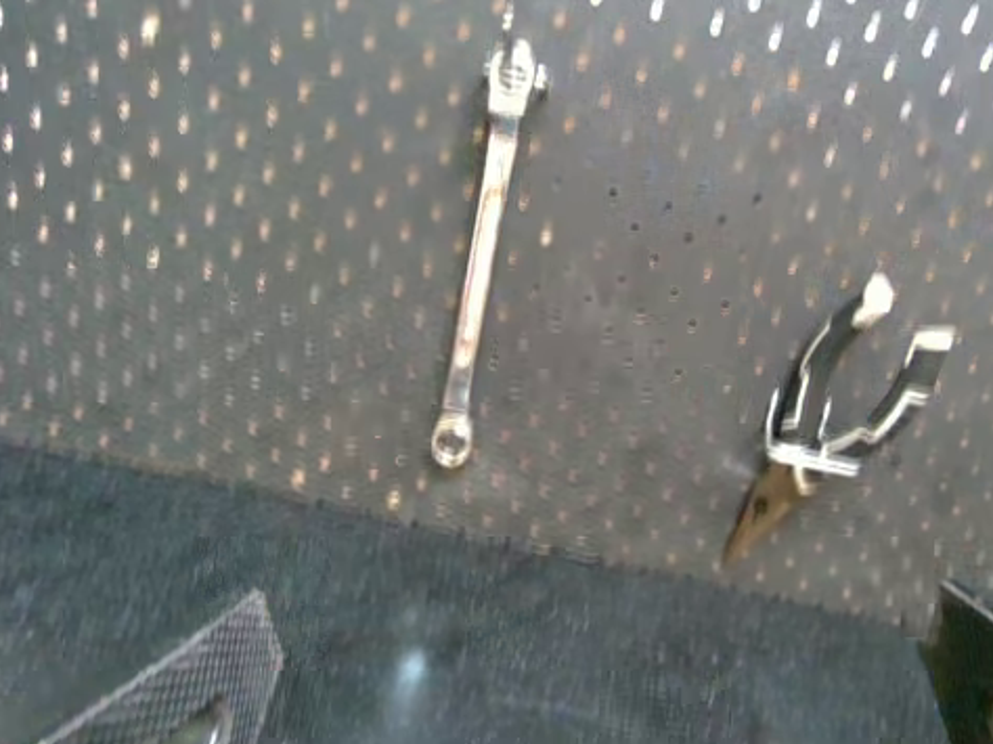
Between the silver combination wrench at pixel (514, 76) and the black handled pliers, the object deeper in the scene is the black handled pliers.
